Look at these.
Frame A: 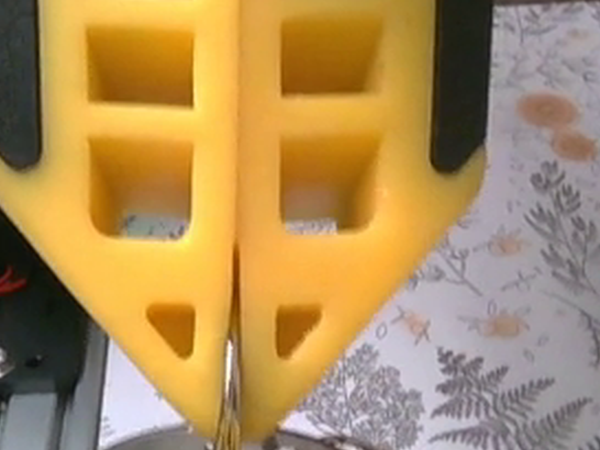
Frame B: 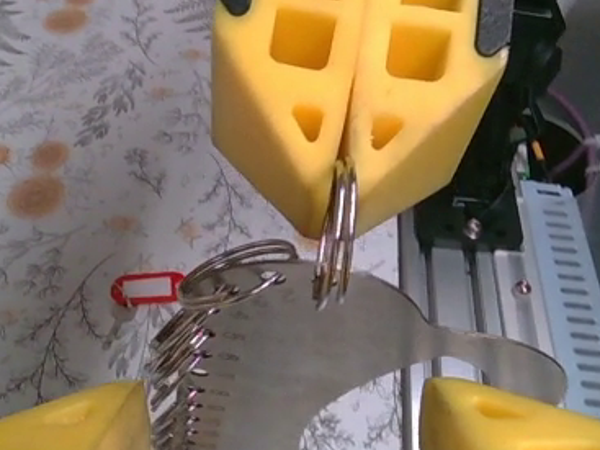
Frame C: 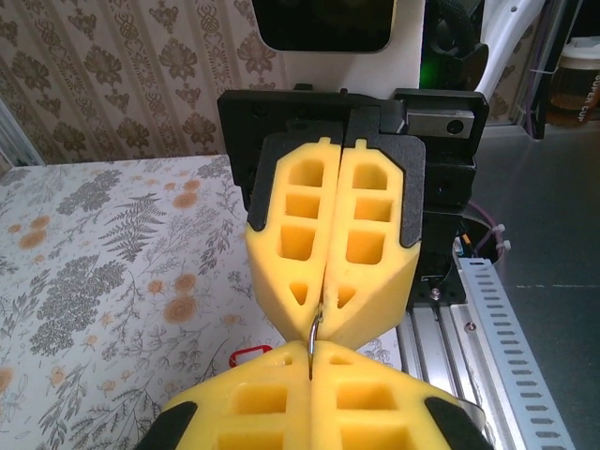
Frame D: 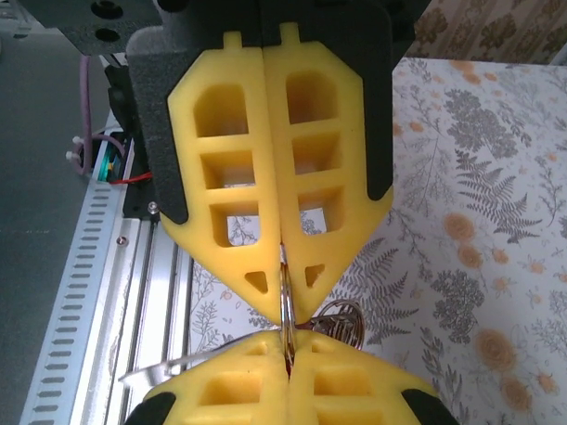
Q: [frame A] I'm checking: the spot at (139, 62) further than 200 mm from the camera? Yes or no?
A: no
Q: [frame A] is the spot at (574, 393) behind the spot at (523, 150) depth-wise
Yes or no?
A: no
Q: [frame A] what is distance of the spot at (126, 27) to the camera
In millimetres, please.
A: In camera coordinates, the spot at (126, 27) has a depth of 82 mm.
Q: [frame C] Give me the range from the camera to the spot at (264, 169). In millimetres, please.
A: The depth of the spot at (264, 169) is 118 mm.
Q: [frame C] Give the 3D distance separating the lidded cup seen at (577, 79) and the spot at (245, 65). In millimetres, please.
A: Measured point to point, the lidded cup seen at (577, 79) and the spot at (245, 65) are 560 mm apart.
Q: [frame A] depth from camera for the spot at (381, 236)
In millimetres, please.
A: Measured from the camera, the spot at (381, 236) is 88 mm away.
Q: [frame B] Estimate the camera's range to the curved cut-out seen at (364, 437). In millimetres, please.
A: The camera sees the curved cut-out seen at (364, 437) at a depth of 356 mm.
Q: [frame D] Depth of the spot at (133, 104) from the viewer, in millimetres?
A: The camera's distance to the spot at (133, 104) comes out to 344 mm.
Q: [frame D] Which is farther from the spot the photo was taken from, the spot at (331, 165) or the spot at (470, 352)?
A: Of the spot at (331, 165) and the spot at (470, 352), the camera is farther from the spot at (470, 352).
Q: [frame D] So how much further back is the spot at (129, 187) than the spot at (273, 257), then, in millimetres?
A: Taking the spot at (273, 257) as the reference, the spot at (129, 187) is farther away by 345 mm.
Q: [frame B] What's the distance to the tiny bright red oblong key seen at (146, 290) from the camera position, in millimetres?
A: The camera sees the tiny bright red oblong key seen at (146, 290) at a depth of 400 mm.
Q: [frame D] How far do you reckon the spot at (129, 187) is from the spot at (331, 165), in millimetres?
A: Between the spot at (129, 187) and the spot at (331, 165), the distance is 391 mm.
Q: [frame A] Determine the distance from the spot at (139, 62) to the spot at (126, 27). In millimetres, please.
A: From the spot at (139, 62) to the spot at (126, 27) it is 6 mm.
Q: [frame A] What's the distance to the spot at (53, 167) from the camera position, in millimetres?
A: The spot at (53, 167) appears at a camera distance of 84 mm.
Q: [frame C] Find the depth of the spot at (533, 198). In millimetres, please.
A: Along the camera's viewing axis, the spot at (533, 198) is 535 mm out.
